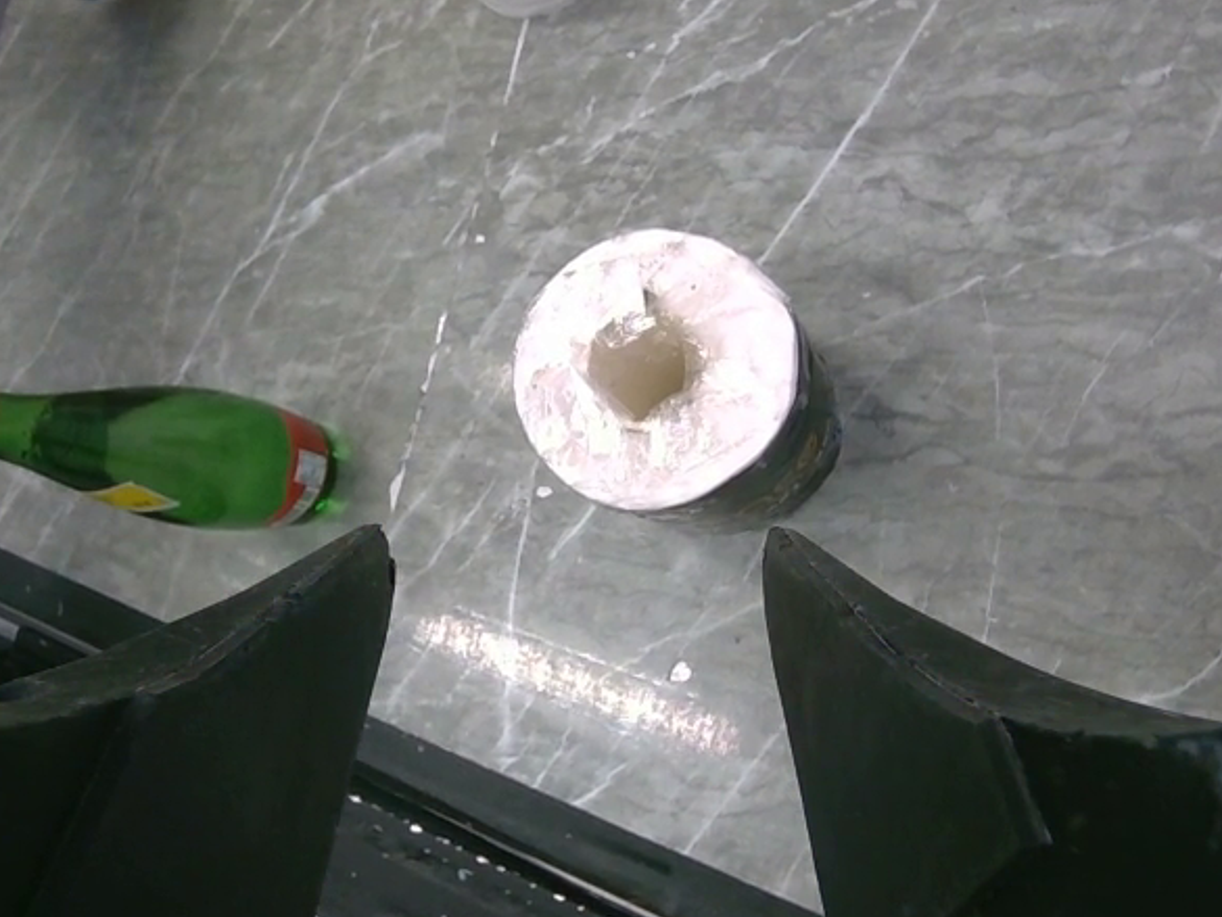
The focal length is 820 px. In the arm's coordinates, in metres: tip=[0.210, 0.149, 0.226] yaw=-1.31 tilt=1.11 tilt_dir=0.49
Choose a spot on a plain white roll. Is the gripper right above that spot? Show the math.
Plain white roll: pixel (663, 460)
Where the gripper would land: (809, 579)
Gap right in the image ≈ -0.025 m
Gap up in the image ≈ 0.036 m
Image right, in the arm's axes = (cos(yaw), sin(yaw)) = (cos(-1.31), sin(-1.31)) = (0.258, -0.966)
Image up, in the arm's axes = (-sin(yaw), cos(yaw)) = (0.966, 0.258)
Move = gap right × image right + gap up × image up = -0.025 × (0.258, -0.966) + 0.036 × (0.966, 0.258) = (0.028, 0.033) m
Goal = tip + move = (0.210, 0.149) + (0.028, 0.033) = (0.238, 0.182) m
Length of the move = √(0.028² + 0.033²) = 0.043 m
Lined up (within 0.02 m)? 0.043 ≥ 0.02, so no
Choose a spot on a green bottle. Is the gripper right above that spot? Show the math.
Green bottle: pixel (180, 456)
Where the gripper would land: (809, 579)
Gap right in the image ≈ -0.252 m
Gap up in the image ≈ 0.052 m
Image right, in the arm's axes = (cos(yaw), sin(yaw)) = (cos(-1.31), sin(-1.31)) = (0.258, -0.966)
Image up, in the arm's axes = (-sin(yaw), cos(yaw)) = (0.966, 0.258)
Move = gap right × image right + gap up × image up = -0.252 × (0.258, -0.966) + 0.052 × (0.966, 0.258) = (-0.015, 0.257) m
Goal = tip + move = (0.210, 0.149) + (-0.015, 0.257) = (0.195, 0.406) m
Length of the move = √((-0.015)² + 0.257²) = 0.257 m
Lined up (within 0.02 m)? 0.257 ≥ 0.02, so no
